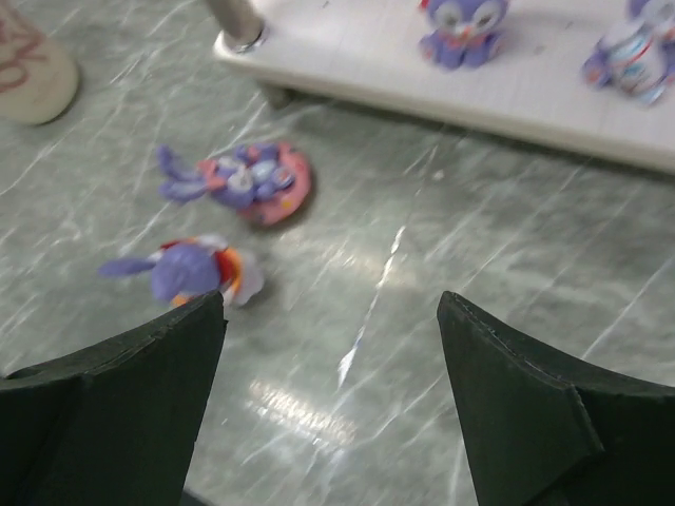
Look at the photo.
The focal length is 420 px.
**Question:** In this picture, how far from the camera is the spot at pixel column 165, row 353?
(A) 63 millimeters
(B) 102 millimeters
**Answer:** (B) 102 millimeters

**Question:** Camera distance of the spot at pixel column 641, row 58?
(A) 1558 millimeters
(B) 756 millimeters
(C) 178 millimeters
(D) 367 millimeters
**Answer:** (C) 178 millimeters

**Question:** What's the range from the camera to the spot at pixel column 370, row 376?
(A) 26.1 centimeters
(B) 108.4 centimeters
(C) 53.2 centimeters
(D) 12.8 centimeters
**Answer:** (A) 26.1 centimeters

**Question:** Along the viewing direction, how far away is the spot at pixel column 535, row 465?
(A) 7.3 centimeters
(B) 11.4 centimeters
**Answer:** (A) 7.3 centimeters

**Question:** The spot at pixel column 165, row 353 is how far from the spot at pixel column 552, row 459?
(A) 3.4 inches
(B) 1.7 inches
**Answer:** (A) 3.4 inches

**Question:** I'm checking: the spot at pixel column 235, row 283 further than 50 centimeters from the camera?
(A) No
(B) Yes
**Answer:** (A) No

